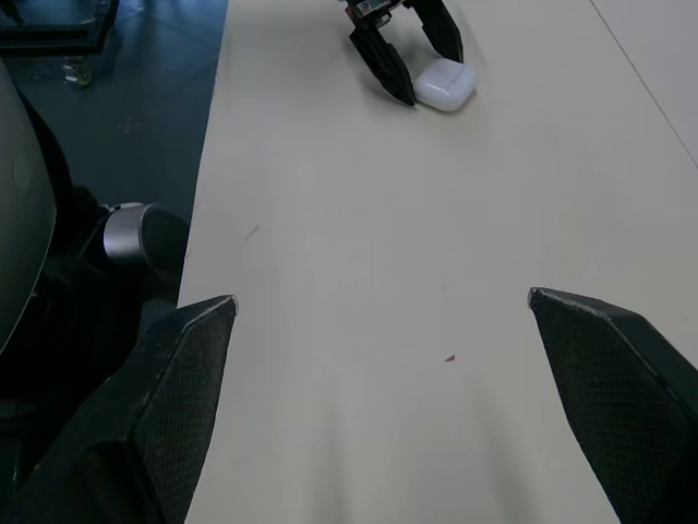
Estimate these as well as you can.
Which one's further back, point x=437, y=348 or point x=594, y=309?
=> Point x=437, y=348 is deeper.
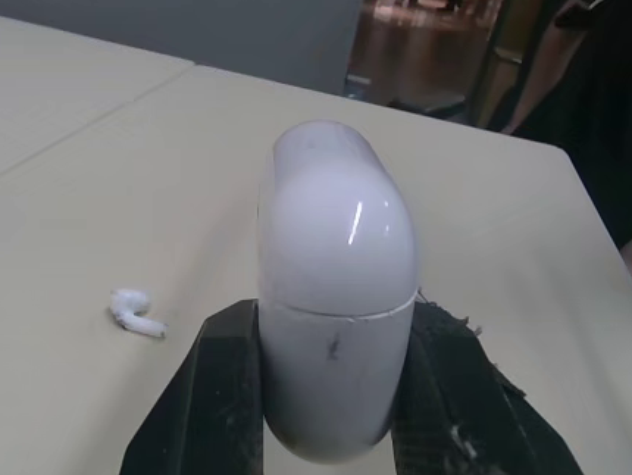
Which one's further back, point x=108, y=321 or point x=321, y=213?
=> Point x=108, y=321 is deeper.
